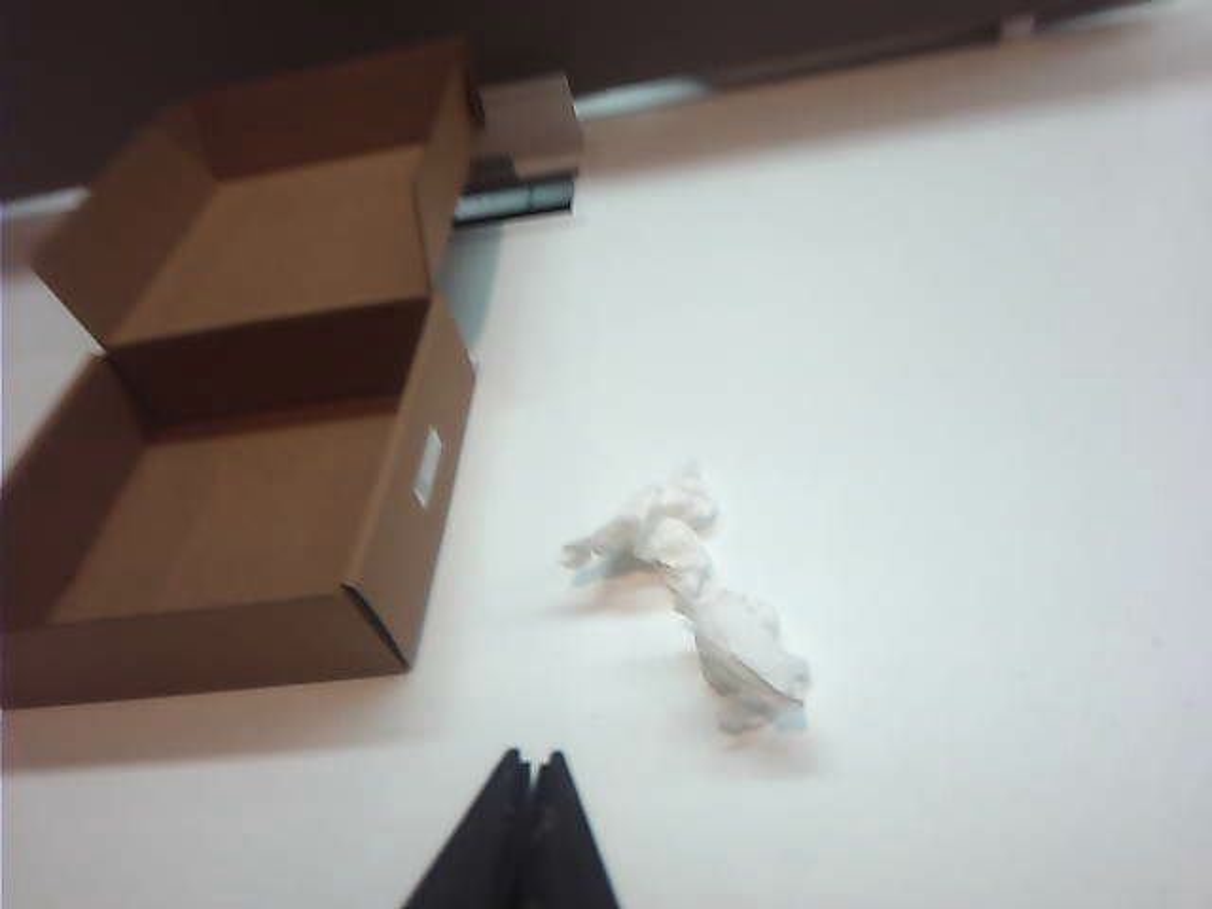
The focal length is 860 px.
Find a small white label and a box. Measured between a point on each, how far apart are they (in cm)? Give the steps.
Small white label: at (430, 455), depth ~ 40.4 cm
Box: at (224, 506), depth ~ 45.4 cm
Offset across the image ~ 12.1 cm
Depth offset = 45.4 - 40.4 = 5.0 cm
Distance = sqrt(offset across the image**2 + depth offset**2) = sqrt(12.1**2 + 5.0**2) = 13.1 cm
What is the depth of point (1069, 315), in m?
0.42
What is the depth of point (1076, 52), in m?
0.59
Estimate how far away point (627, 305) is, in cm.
50.2
